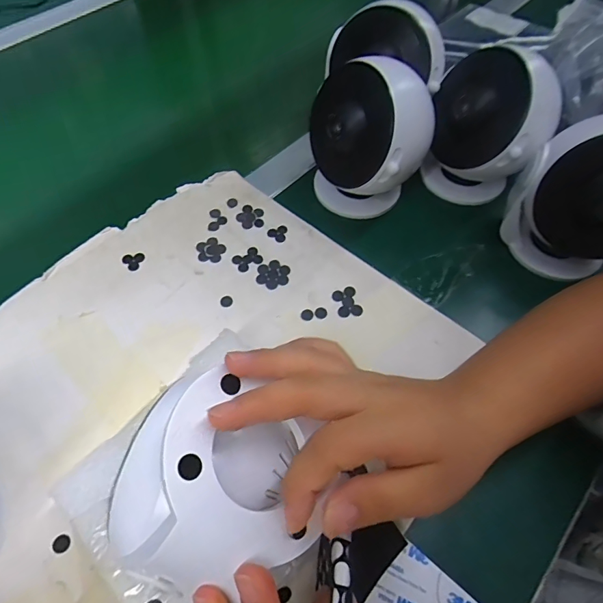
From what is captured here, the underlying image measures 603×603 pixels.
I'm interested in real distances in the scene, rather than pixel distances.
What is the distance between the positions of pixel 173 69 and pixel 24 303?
900 mm

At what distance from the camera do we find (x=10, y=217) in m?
1.14

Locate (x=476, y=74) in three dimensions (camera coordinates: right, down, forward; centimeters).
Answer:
(14.8, -19.3, 35.9)

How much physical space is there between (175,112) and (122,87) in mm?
137

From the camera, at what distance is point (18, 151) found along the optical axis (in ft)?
3.55

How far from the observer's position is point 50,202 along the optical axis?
1166 mm

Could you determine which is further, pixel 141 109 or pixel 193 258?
pixel 141 109

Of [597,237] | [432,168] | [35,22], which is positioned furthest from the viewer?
[35,22]

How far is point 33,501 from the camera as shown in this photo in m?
0.28

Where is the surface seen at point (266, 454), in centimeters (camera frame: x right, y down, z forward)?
(-1.7, 7.5, 20.7)

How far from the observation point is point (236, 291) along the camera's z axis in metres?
0.36

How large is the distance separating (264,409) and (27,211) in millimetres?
1252

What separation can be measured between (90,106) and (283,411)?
1184mm

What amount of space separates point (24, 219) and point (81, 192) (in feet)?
0.54

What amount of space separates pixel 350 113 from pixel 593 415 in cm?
28.5

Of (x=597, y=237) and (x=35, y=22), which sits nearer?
(x=597, y=237)

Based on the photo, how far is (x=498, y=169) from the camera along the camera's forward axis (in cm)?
36.2

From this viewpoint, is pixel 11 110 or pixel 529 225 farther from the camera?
pixel 11 110

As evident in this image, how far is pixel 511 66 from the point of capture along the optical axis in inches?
13.59

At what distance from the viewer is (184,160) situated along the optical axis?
116.5 centimetres

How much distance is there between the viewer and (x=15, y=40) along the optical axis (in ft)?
1.99

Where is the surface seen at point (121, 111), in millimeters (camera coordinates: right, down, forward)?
(-468, -495, 1098)

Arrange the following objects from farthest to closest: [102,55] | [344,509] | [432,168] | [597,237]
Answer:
[102,55]
[432,168]
[597,237]
[344,509]
